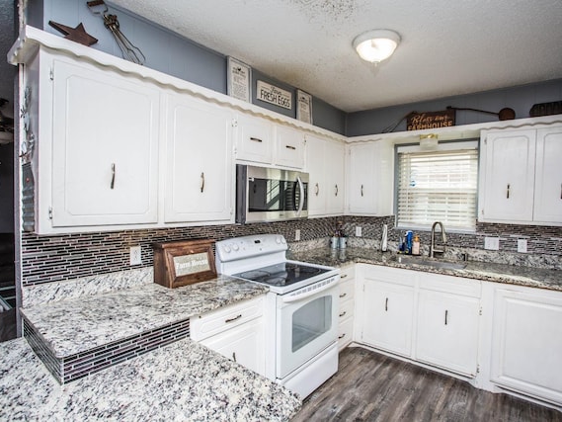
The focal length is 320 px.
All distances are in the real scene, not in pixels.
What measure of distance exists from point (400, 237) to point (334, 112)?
1599 millimetres

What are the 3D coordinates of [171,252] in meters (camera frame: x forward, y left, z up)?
(2.01, 0.68, -0.26)

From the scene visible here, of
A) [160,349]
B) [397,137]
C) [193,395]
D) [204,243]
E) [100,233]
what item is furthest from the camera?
[397,137]

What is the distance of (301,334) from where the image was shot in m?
2.31

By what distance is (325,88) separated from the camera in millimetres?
3024

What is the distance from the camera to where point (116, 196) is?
5.55 feet

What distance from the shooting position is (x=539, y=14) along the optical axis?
1.68m

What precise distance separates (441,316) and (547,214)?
1.16 m

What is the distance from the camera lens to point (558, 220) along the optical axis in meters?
2.38

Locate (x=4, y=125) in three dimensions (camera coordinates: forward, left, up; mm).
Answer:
(3697, 3099, 965)

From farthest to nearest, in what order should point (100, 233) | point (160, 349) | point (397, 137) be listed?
point (397, 137)
point (100, 233)
point (160, 349)

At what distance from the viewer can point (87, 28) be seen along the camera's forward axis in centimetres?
175

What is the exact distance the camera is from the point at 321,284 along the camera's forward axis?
239 cm

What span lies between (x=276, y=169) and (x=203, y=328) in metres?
1.30

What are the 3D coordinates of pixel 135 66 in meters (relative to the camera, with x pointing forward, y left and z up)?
(1.70, 0.76, 0.76)

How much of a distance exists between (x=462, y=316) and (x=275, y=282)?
1.57m

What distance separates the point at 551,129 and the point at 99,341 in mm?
3244

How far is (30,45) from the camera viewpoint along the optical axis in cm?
144

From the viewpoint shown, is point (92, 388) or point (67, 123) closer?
point (92, 388)

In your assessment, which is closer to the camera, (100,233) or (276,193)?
(100,233)

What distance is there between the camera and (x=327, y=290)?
2.51 meters

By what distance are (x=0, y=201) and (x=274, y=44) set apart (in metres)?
5.61

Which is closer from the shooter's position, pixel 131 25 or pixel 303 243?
pixel 131 25
